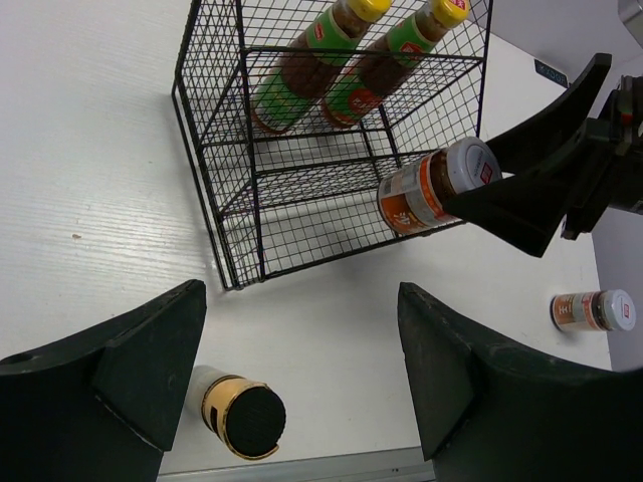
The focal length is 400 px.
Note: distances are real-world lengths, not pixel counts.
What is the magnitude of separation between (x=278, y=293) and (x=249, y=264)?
4.6 cm

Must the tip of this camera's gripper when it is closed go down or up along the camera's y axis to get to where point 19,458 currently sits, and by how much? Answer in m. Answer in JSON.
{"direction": "down", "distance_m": 0.017}

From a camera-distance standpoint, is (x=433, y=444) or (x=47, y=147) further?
(x=47, y=147)

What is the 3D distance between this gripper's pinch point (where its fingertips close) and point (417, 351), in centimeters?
5.0

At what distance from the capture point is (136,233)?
1.251 feet

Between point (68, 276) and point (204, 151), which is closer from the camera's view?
point (68, 276)

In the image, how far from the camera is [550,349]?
628 millimetres

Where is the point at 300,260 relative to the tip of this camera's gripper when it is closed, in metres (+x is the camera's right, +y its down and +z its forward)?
(-0.010, 0.001, 0.305)

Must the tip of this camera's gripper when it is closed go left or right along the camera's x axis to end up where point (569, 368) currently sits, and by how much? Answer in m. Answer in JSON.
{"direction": "right", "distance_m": 0.051}

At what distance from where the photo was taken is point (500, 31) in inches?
29.09

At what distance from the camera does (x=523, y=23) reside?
0.72 m

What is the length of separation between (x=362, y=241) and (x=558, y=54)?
649 millimetres

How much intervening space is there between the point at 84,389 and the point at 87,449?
0.01 m

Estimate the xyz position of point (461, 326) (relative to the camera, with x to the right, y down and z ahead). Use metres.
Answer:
(0.036, 0.020, 0.097)

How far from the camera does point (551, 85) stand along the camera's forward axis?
0.80 m

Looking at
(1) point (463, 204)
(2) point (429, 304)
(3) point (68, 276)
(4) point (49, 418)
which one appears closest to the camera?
(4) point (49, 418)

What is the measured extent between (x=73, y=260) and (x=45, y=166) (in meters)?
0.09

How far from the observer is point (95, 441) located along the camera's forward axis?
0.252ft

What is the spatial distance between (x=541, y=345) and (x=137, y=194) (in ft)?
2.04

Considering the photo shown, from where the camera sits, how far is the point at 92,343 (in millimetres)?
84

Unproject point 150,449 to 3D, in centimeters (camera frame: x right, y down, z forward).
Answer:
(-4.2, 5.3, 10.1)

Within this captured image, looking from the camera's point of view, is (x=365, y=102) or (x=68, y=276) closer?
(x=68, y=276)

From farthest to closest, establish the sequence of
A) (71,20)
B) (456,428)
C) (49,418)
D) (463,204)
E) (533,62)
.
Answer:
1. (533,62)
2. (71,20)
3. (463,204)
4. (456,428)
5. (49,418)

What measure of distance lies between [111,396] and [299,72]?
1.034ft

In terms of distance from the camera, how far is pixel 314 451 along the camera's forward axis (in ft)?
1.38

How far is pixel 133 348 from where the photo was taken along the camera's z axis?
0.09m

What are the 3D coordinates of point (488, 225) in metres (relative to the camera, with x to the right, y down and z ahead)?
(0.133, -0.015, 0.299)
